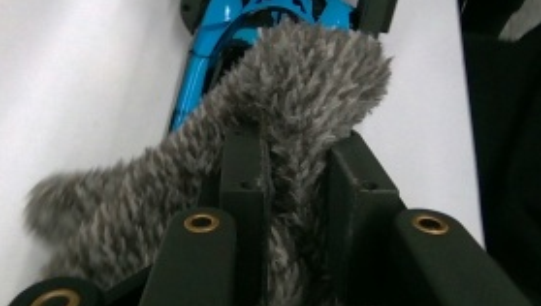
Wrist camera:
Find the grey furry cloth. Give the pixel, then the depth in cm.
297,78, 9.4 centimeters
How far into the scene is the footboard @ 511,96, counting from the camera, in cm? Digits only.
no footboard visible
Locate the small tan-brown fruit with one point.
can't see any small tan-brown fruit
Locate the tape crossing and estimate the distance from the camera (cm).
no tape crossing visible
